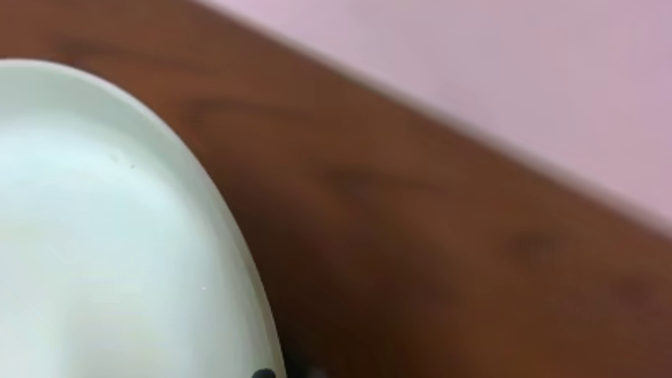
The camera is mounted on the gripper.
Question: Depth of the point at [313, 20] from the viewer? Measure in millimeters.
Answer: ~408 mm

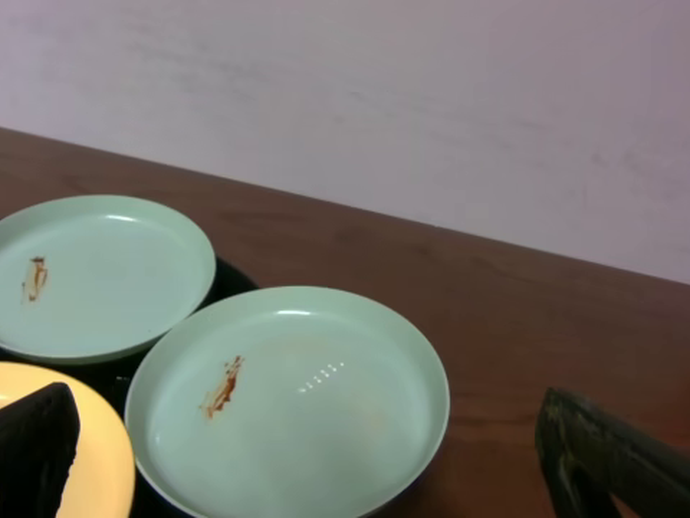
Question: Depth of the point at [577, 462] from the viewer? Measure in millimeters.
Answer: ~81 mm

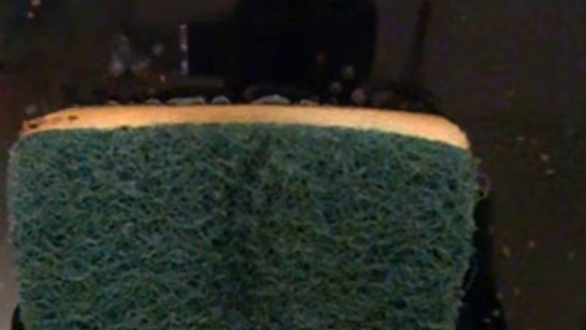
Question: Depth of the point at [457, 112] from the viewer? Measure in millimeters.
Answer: ~96 mm

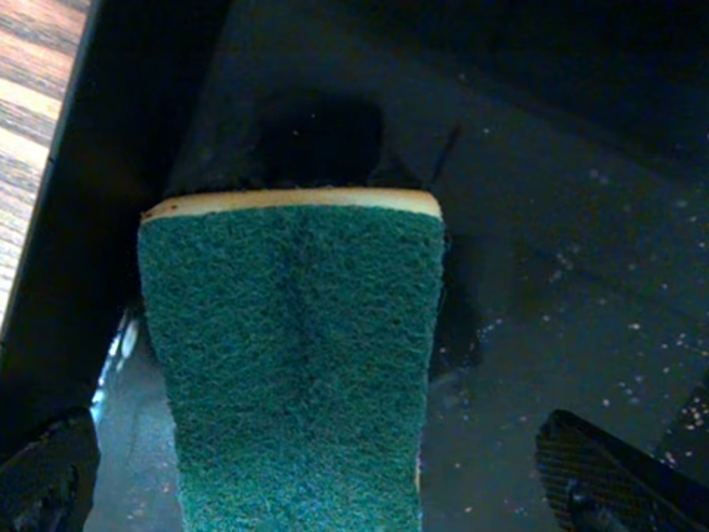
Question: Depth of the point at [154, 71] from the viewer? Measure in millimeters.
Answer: ~84 mm

